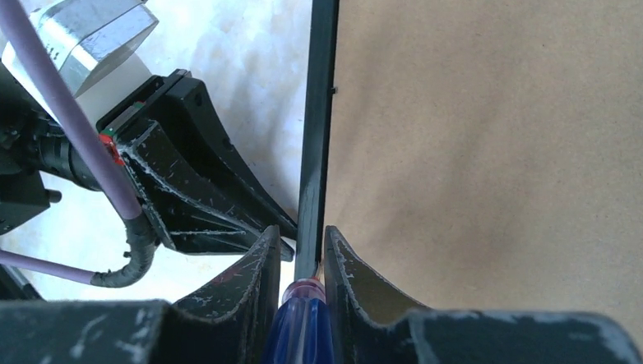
1. Point <53, 245> or point <486, 163>: which one is nearer the camera?
a: point <53, 245> b: point <486, 163>
b
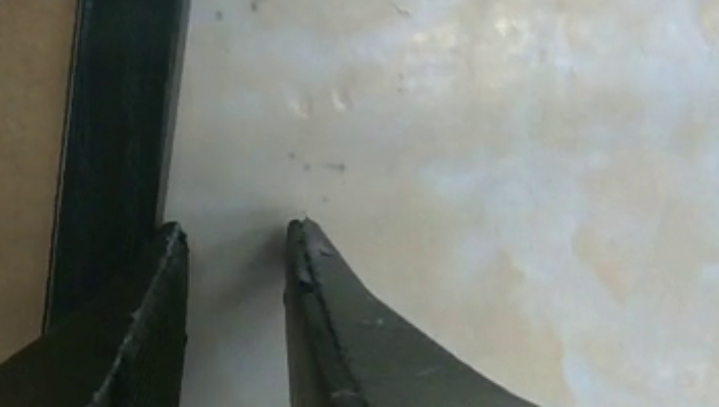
2. Point <381, 342> or point <671, 117>: which one is nearer the camera?
a: point <381, 342> b: point <671, 117>
a
